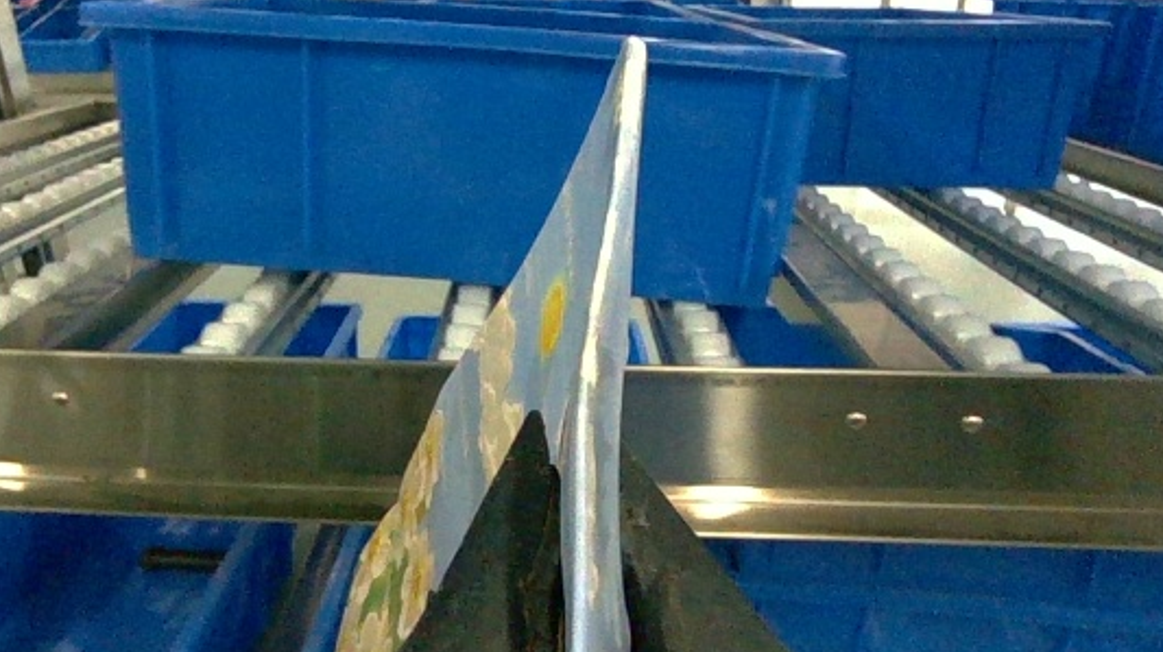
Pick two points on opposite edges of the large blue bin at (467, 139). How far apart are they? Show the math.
True span ≈ 43.6 cm
Edges: (122, 111), (800, 166)
Span in pixels = √((800 − 122)² + (166 − 111)²) = 680 px
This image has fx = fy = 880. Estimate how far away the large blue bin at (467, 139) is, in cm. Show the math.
Depth = focal length × true span / span in pixels = 880 × 43.6 / 680 = 56.4 cm
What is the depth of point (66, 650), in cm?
104.5
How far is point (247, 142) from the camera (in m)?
0.567
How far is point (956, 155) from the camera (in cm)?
85.5
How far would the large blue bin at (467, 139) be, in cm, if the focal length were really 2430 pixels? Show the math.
Depth = focal length × true span / span in pixels = 2430 × 43.6 / 680 = 155.8 cm
